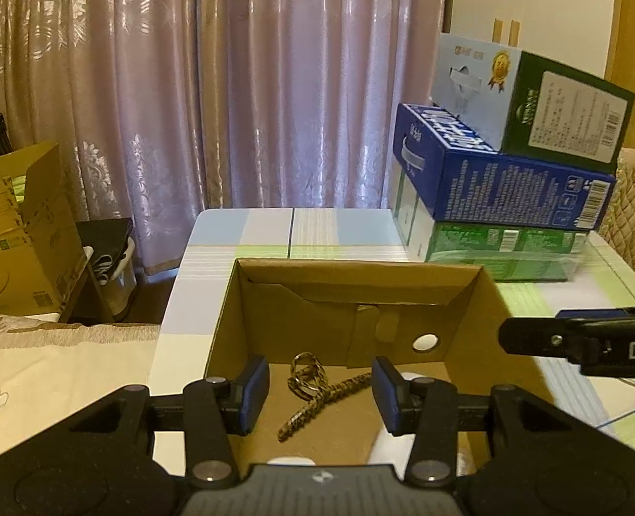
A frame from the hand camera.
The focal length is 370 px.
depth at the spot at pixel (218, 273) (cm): 48.2
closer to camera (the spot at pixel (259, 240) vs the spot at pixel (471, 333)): spot at pixel (471, 333)
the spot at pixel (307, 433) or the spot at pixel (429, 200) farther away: spot at pixel (429, 200)
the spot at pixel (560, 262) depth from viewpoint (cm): 47.1
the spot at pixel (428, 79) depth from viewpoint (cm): 126.8
